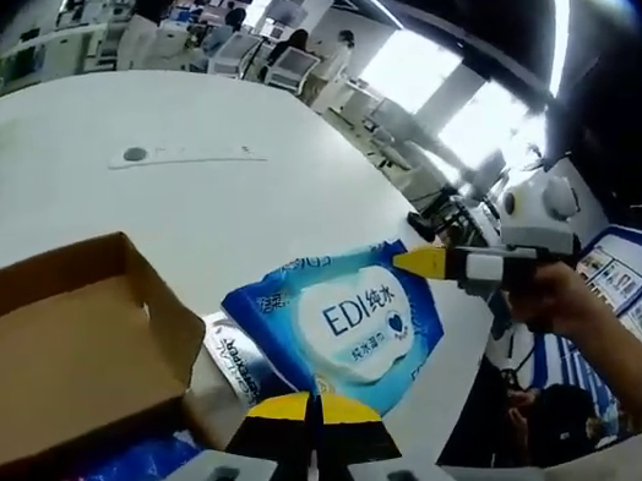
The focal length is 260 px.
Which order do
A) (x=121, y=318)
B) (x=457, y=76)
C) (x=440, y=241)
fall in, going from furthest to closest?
(x=457, y=76)
(x=440, y=241)
(x=121, y=318)

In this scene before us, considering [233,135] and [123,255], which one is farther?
[233,135]

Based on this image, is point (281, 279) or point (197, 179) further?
point (197, 179)

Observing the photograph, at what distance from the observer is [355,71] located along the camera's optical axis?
159.43 inches

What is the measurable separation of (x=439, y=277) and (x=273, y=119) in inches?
25.16

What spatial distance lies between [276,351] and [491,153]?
94.6 cm

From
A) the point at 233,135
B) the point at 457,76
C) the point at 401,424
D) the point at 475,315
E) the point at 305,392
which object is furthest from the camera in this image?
the point at 457,76

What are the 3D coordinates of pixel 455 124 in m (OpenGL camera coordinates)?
(2.196, 1.999, -3.563)

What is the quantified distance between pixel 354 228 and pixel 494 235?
2.187 ft

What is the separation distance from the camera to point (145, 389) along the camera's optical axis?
3.61 inches

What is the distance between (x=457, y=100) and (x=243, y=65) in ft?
11.00

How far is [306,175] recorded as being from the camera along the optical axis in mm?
518

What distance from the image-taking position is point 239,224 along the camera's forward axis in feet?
1.07

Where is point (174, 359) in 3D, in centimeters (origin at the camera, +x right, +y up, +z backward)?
(-8.1, -6.3, -11.4)

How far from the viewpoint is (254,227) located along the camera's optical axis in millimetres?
338

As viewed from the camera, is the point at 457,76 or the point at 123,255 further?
the point at 457,76

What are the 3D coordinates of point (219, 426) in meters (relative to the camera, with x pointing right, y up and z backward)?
(-0.083, -0.149, -0.158)

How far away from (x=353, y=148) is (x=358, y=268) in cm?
73.8

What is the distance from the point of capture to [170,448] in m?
0.10

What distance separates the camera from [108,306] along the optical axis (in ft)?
0.47

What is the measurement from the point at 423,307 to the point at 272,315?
0.472 feet

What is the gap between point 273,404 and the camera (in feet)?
0.28

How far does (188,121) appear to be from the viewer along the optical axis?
0.44m
